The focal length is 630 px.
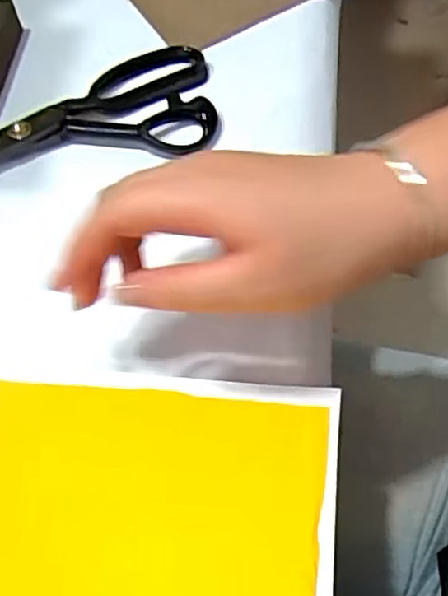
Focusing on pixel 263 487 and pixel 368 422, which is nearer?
pixel 263 487

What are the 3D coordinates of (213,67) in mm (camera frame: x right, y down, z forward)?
(-8, -161, 479)

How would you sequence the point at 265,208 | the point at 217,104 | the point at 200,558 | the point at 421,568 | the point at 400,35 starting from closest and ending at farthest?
1. the point at 265,208
2. the point at 200,558
3. the point at 421,568
4. the point at 217,104
5. the point at 400,35

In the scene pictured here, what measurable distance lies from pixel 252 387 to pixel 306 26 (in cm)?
29.3

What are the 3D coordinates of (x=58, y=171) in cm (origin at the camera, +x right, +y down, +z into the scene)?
(-11.3, -8.4, 44.4)

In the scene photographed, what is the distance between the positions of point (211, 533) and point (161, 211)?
16.4cm

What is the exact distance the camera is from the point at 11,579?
298mm

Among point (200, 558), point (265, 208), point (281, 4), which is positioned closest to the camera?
point (265, 208)

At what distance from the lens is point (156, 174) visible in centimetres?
28.8

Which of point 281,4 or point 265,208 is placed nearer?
point 265,208

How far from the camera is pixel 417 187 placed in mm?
290

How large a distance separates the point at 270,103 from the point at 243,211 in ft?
0.72

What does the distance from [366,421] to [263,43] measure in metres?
0.29

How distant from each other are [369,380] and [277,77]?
8.95 inches

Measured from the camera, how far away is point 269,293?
0.28 metres

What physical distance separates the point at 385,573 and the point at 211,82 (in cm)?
36.9

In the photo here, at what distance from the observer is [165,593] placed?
299 millimetres

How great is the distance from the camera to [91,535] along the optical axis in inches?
12.36

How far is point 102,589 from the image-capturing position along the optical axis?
11.82 inches

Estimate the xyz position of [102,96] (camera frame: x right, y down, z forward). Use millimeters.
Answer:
(-88, -141, 477)

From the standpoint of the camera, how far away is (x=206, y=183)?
0.914ft

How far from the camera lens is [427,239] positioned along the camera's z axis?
0.30 meters

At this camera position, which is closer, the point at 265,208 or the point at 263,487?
the point at 265,208
